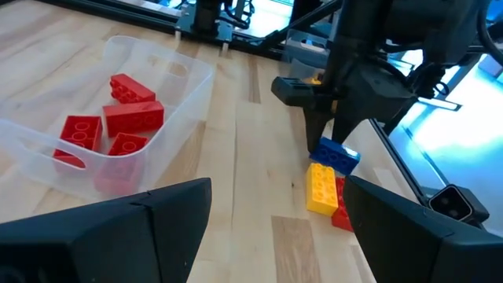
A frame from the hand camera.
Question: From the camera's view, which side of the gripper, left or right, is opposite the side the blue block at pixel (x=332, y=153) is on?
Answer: left

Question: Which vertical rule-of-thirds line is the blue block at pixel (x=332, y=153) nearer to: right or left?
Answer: right

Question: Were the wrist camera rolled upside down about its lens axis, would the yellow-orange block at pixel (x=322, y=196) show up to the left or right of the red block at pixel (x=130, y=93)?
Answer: left

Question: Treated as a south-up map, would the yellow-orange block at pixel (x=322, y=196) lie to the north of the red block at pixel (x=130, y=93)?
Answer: yes

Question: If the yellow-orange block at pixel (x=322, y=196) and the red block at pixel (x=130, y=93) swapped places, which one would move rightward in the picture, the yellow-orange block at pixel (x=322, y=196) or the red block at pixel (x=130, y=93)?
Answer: the red block

